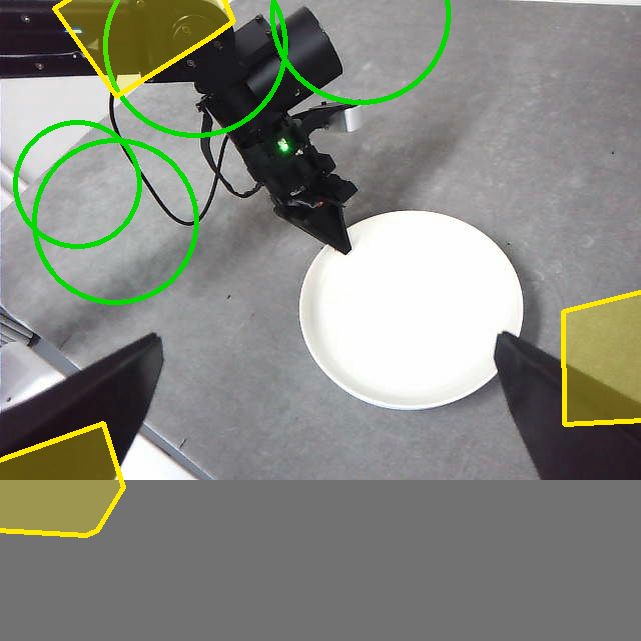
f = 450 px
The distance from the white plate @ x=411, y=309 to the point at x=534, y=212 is 6.8 inches.
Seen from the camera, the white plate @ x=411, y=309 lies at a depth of 17.6 inches.
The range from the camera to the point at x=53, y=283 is 24.0 inches.
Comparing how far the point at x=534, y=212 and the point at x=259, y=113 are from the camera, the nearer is the point at x=259, y=113.
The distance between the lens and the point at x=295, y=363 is 17.8 inches.
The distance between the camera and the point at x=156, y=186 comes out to 26.5 inches.
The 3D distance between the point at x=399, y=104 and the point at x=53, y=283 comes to 21.0 inches.
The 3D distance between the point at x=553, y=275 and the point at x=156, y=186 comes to 21.2 inches.
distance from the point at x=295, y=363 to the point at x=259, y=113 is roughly 9.6 inches
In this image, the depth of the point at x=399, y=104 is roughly 25.1 inches.
